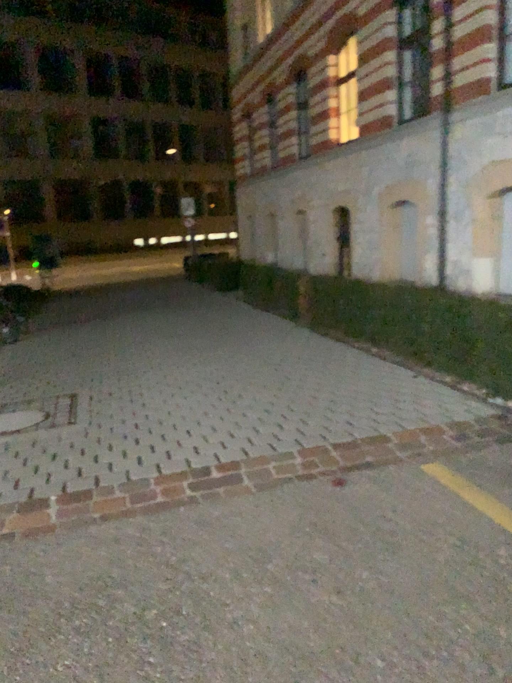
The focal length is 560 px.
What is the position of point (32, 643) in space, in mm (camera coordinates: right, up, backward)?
(-885, -1226, -2213)

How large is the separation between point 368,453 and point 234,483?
0.92 meters

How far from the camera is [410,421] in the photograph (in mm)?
4164

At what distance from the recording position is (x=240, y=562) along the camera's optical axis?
2.62 metres

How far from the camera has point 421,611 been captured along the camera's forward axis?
7.25 ft

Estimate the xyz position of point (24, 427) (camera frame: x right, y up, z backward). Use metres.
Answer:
(-1.96, -0.79, -4.73)

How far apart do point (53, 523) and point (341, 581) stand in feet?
5.55

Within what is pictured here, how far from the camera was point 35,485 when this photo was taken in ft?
12.0

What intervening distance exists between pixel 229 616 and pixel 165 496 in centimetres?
121

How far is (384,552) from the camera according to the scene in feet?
8.59

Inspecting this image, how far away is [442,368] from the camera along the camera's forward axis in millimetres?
4988

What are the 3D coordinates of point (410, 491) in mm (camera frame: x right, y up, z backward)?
(895, -901, -3203)

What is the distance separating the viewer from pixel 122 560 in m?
2.74

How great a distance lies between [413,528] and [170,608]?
4.11ft

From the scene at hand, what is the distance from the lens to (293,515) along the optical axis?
304 cm

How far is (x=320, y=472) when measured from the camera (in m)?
3.54

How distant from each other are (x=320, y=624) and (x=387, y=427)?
2105mm
